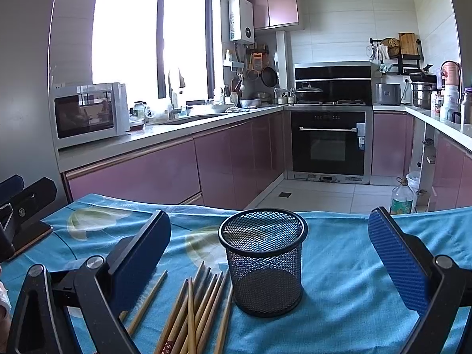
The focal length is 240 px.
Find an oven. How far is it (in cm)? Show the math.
Pixel: (329, 146)
Opposite edges: (287, 142), (371, 145)
Apparent span = √((371 − 287)² + (145 − 142)²) = 84 px
Physical span ≈ 85.1 cm
Distance = focal length × physical span / apparent span = 240 × 85.1 / 84 = 243.1 cm
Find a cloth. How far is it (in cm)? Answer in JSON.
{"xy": [350, 323], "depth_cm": 19.0}
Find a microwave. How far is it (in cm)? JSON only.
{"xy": [85, 112], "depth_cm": 80.2}
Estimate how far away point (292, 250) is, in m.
0.205
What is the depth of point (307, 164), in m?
2.518
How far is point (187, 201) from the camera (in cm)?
119.1
